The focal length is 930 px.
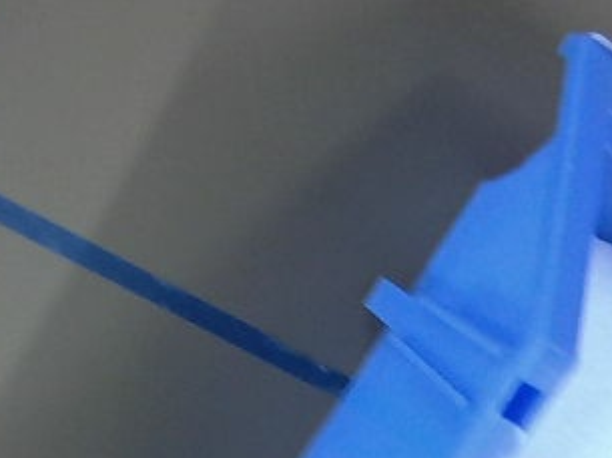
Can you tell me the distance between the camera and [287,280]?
362 mm

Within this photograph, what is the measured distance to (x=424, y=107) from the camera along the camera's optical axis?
0.363 metres

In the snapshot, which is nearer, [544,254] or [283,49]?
[544,254]

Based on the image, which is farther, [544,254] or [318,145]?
[318,145]

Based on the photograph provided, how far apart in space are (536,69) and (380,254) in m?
0.090

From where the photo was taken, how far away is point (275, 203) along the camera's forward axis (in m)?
0.357

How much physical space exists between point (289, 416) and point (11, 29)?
0.182 meters

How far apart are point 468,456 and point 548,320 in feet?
0.132

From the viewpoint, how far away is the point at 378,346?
0.363m

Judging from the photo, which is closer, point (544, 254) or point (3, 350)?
point (544, 254)

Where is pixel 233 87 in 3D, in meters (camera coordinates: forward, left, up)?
(0.349, 0.027, 0.052)

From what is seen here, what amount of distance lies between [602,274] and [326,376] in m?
0.114

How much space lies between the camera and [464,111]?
0.366m

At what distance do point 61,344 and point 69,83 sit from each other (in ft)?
0.323

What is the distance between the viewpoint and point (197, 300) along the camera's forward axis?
0.357 meters

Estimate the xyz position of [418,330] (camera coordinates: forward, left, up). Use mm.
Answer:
(316, -38, -34)

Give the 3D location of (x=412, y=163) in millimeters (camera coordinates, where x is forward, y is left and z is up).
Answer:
(365, -40, 24)

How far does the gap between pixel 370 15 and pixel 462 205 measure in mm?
80

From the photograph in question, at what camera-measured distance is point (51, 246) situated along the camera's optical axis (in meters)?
0.344

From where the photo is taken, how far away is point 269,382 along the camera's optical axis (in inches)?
14.40

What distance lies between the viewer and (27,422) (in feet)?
1.151
